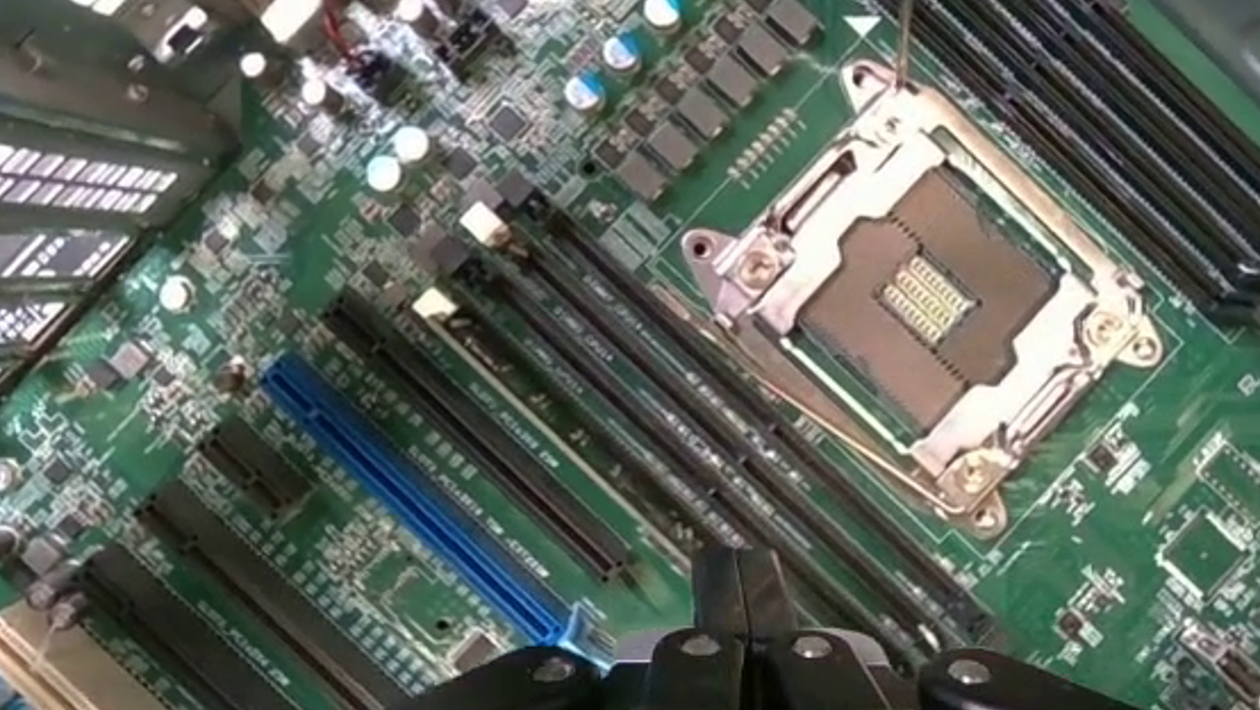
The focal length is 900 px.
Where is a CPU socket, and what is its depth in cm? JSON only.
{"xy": [915, 294], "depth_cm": 21.5}
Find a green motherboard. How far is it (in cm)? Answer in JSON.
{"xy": [1188, 506], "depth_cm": 21.6}
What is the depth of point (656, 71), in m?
0.22
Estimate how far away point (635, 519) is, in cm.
21.3
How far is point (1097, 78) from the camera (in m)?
0.21
